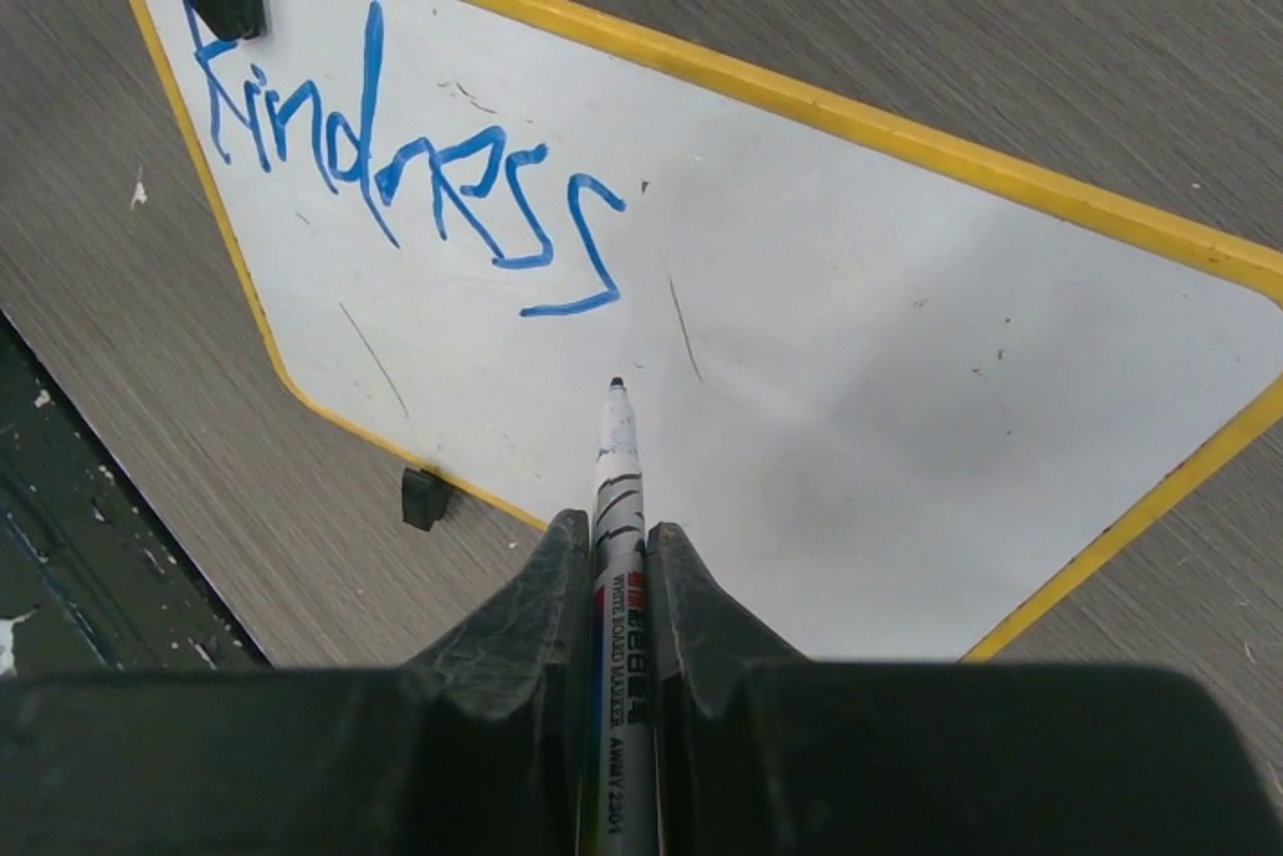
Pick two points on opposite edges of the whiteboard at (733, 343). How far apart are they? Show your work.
Physical size ≈ 30.1 cm
Edge pixels: (193, 150), (1172, 500)
Size in the image = √((1172 - 193)² + (500 - 150)²) = 1040 px
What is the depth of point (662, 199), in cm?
18.3
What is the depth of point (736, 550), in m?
0.27
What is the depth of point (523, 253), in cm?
21.7
